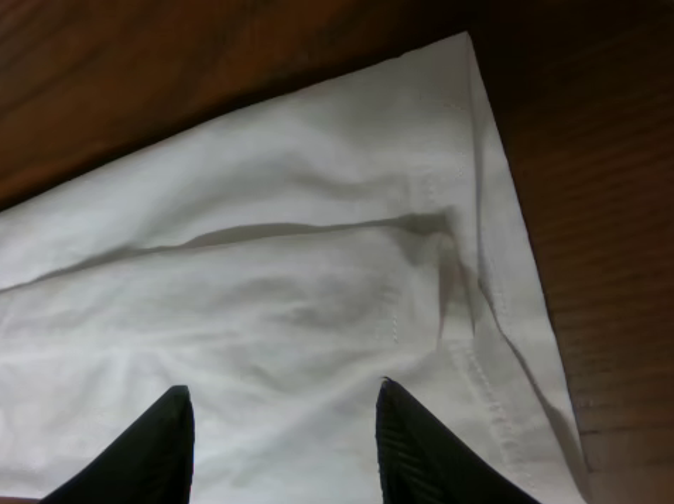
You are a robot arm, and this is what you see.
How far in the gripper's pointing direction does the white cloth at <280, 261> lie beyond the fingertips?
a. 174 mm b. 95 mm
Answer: b
